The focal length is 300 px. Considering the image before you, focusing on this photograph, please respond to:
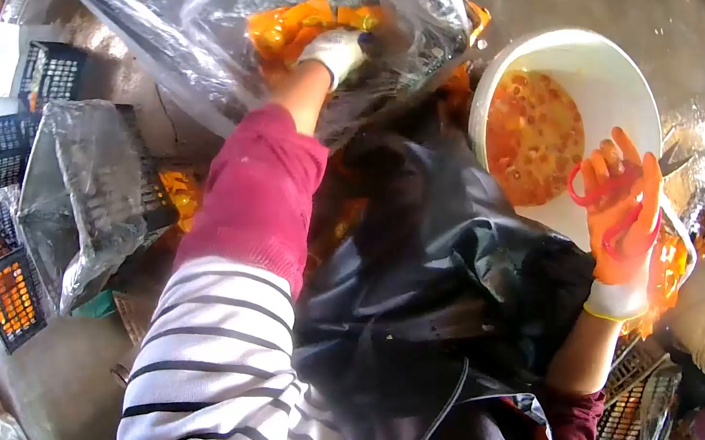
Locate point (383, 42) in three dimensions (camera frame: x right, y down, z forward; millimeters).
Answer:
(47, -290, 430)

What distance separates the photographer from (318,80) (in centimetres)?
31.3

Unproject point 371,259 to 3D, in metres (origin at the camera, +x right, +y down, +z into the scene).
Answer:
(0.019, 0.040, 0.302)

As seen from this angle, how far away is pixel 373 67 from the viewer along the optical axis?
42.1cm

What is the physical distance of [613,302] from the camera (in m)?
0.212

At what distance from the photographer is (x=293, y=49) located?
0.439m

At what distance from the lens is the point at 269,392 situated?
116mm

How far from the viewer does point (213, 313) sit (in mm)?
139

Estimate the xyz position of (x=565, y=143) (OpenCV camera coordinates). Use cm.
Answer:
(42.2, -14.6, 47.3)

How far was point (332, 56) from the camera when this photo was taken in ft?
1.134

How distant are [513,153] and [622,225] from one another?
32.7 cm

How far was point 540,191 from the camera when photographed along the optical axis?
51.4 cm

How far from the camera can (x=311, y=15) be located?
16.15 inches
